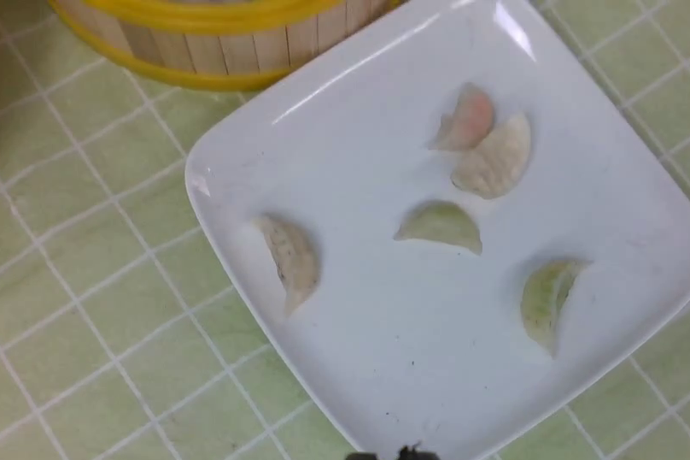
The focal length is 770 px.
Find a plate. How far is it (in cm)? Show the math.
Position in the image: (417, 362)
Opposite edges: (325, 54), (570, 399)
Apparent span = sqrt((570 - 325)^2 + (399 - 54)^2) = 423 px
Real span: about 23.7 cm
Depth = focal length * real span / apparent span = 770 * 23.7 / 423 = 43.1 cm
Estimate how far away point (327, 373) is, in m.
0.418
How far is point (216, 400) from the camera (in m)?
0.417
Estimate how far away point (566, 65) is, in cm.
45.1
